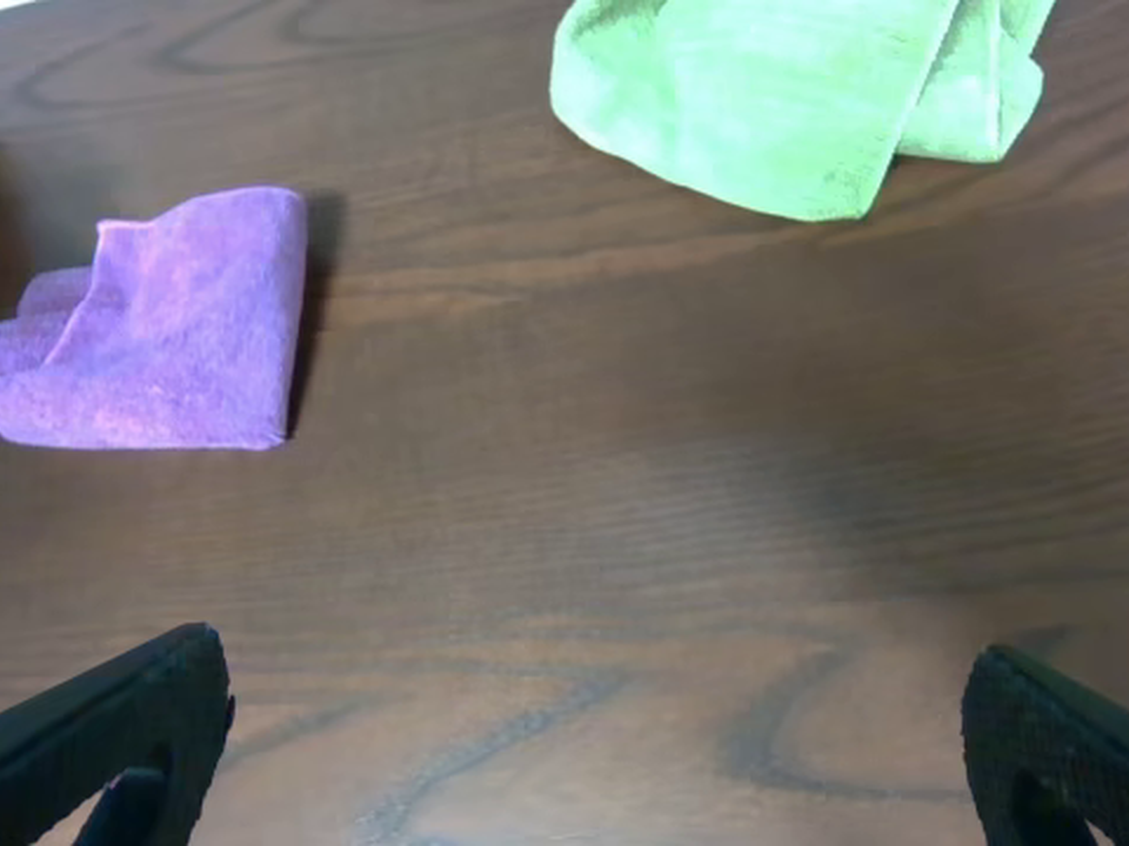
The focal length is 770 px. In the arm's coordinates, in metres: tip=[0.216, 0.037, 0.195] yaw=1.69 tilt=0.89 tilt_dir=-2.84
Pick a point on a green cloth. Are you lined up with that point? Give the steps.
Green cloth: pixel (758, 97)
Going straight down, the gripper lands at: (717, 752)
Offset right in the picture ≈ 0.040 m
Offset up in the picture ≈ 0.285 m
Picture right, in the arm's axes = (cos(yaw), sin(yaw)) = (cos(1.69), sin(1.69)) = (-0.119, 0.993)
Picture up, in the arm's axes = (-sin(yaw), cos(yaw)) = (-0.993, -0.119)
Move = offset right × picture right + offset up × picture up = 0.040 × (-0.119, 0.993) + 0.285 × (-0.993, -0.119) = (-0.288, 0.006) m
New position = tip + move = (0.216, 0.037) + (-0.288, 0.006) = (-0.072, 0.043) m
Length of the move = √((-0.288)² + 0.006²) = 0.288 m
Lined up (within 0.02 m)? 0.288 ≥ 0.02, so no
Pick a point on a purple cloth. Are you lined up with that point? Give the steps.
Purple cloth: pixel (137, 360)
Going straight down, the gripper lands at: (717, 752)
Offset right in the picture ≈ -0.258 m
Offset up in the picture ≈ 0.169 m
Picture right, in the arm's axes = (cos(yaw), sin(yaw)) = (cos(1.69), sin(1.69)) = (-0.119, 0.993)
Picture up, in the arm's axes = (-sin(yaw), cos(yaw)) = (-0.993, -0.119)
Move = offset right × picture right + offset up × picture up = -0.258 × (-0.119, 0.993) + 0.169 × (-0.993, -0.119) = (-0.137, -0.276) m
New position = tip + move = (0.216, 0.037) + (-0.137, -0.276) = (0.079, -0.239) m
Length of the move = √((-0.137)² + (-0.276)²) = 0.308 m
Lined up (within 0.02 m)? 0.308 ≥ 0.02, so no
